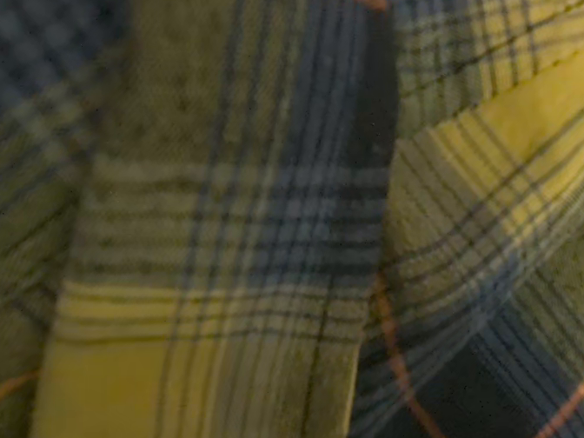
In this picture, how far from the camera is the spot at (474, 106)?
12.0cm
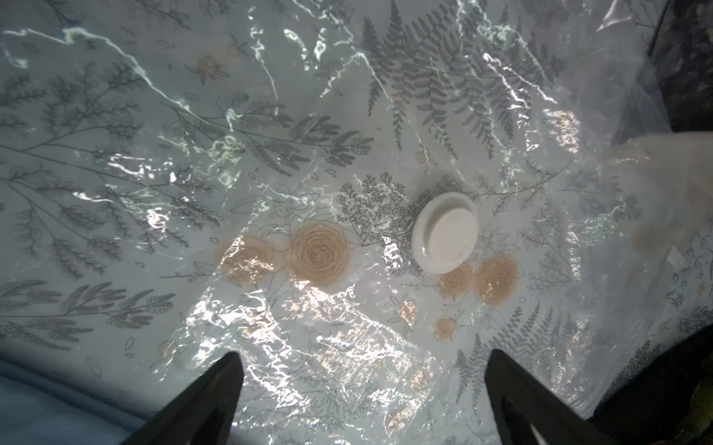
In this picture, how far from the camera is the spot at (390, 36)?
14.9cm
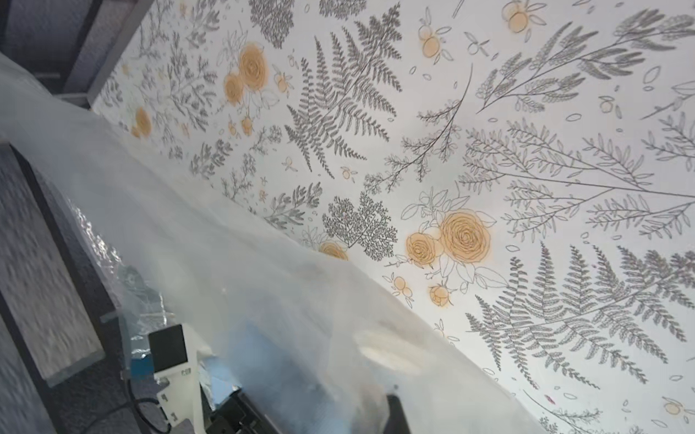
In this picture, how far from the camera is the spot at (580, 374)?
24.8cm
